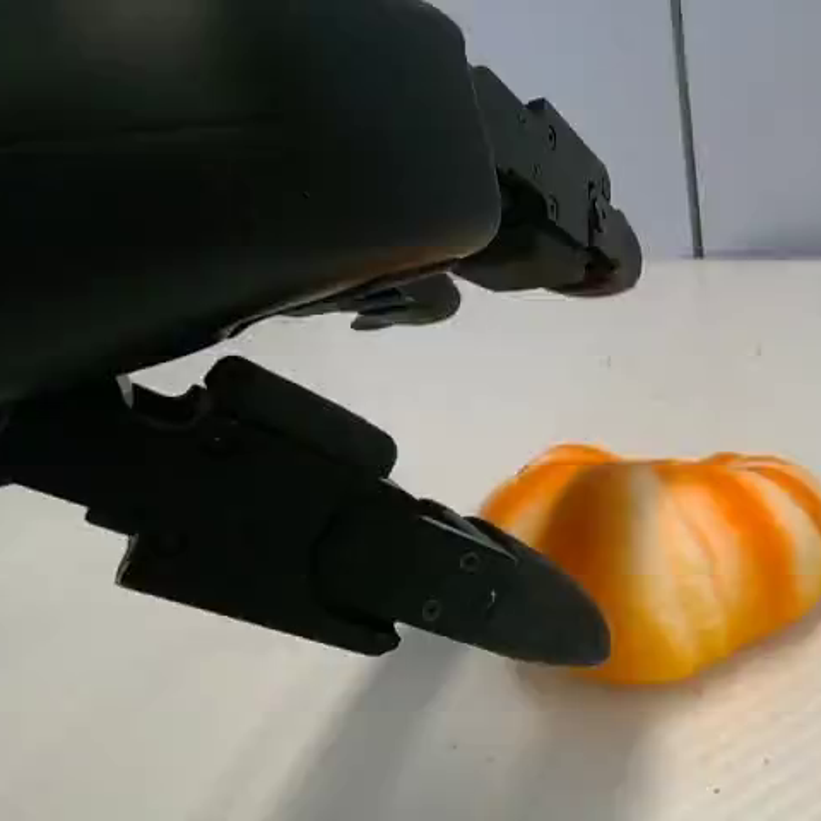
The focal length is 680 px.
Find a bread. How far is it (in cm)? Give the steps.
Position in the image: (674, 553)
Edges: (625, 457), (741, 651)
Span in the image = sqrt((741 - 625)**2 + (651 - 457)**2) = 226 px
True span ~ 6.2 cm
Distance from the camera = focal length * true span / span in the image = 680 * 6.2 / 226 = 18.7 cm
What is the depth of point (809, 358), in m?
0.346
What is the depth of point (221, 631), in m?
0.239
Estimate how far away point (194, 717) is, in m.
0.205
